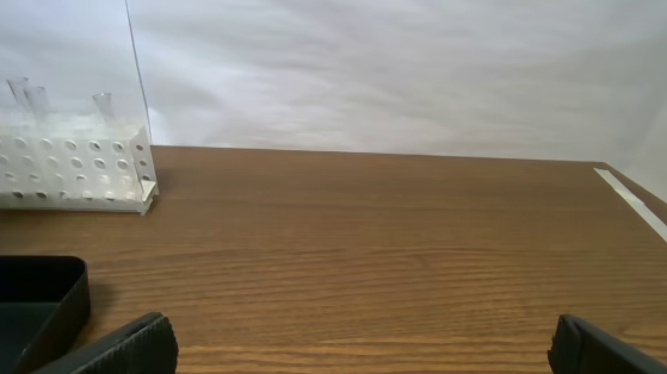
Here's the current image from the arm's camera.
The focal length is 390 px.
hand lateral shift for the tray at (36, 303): Left 26.7 centimeters.
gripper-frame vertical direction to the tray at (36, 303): Down.
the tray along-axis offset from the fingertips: 16.5 centimeters.
